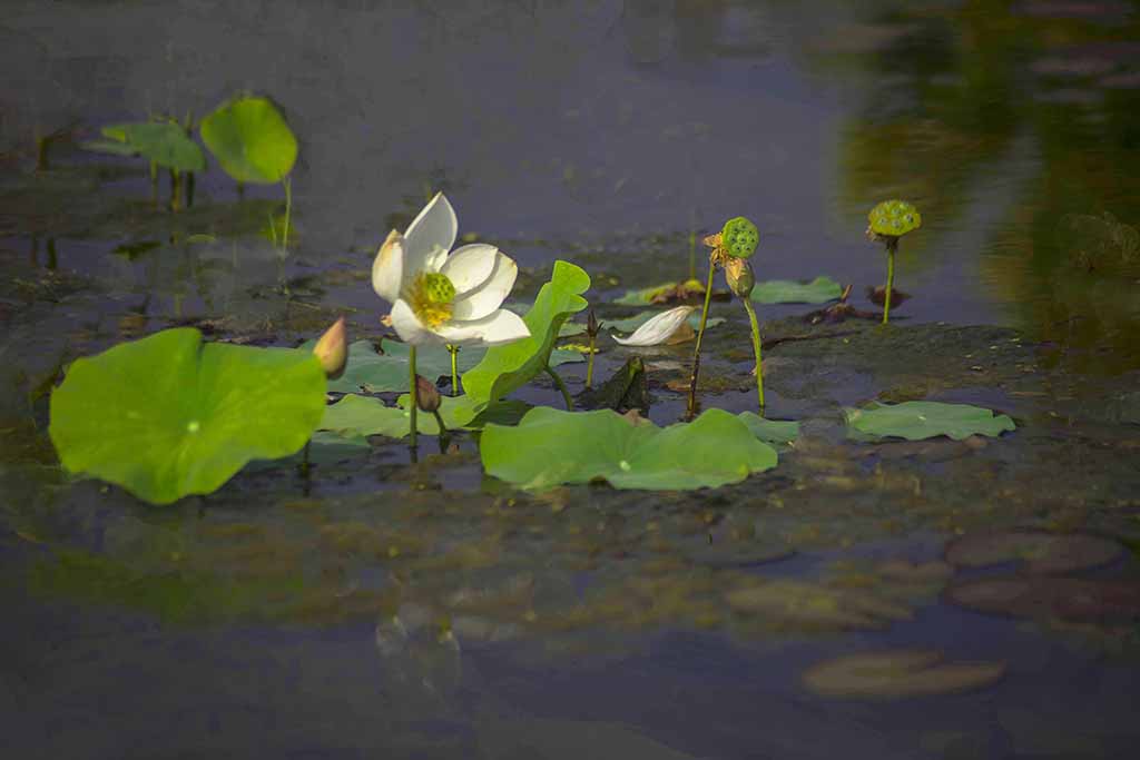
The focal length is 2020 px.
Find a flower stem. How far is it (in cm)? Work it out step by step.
Position in the image: (699, 343)
Edges: (690, 418), (711, 258)
Size in pixels = √((711 − 690)² + (418 − 258)²) = 161 px
True size ≈ 21.0 cm
Depth = focal length × true size / size in pixels = 2020 × 21.0 / 161 = 263.5 cm
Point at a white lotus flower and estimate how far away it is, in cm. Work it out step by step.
Position in the image: (444, 284)
Edges: (387, 236), (517, 339)
Size in pixels = √((517 − 387)² + (339 − 236)²) = 166 px
True size ≈ 19.5 cm
Depth = focal length × true size / size in pixels = 2020 × 19.5 / 166 = 237.3 cm
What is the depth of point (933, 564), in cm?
216.8
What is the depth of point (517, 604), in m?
2.114
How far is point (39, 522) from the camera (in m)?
2.308
